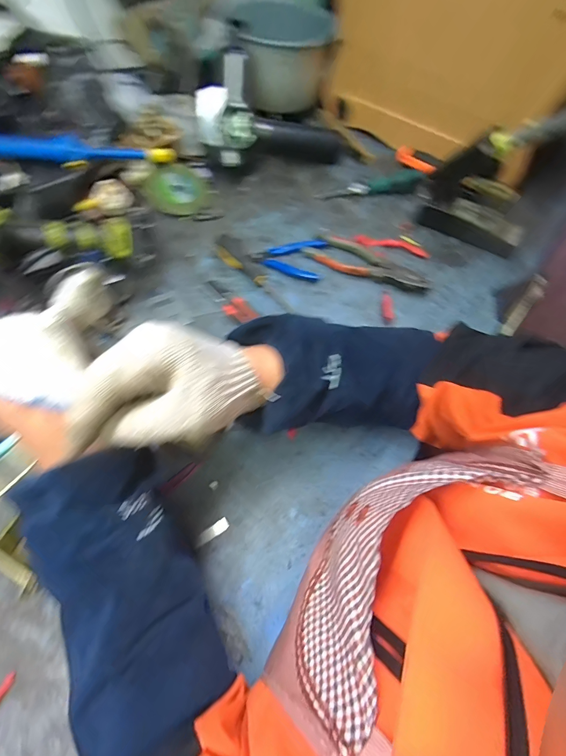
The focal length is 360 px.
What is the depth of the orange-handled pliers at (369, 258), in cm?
54.8
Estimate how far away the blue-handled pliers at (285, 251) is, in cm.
56.0
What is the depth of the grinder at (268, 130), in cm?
63.1
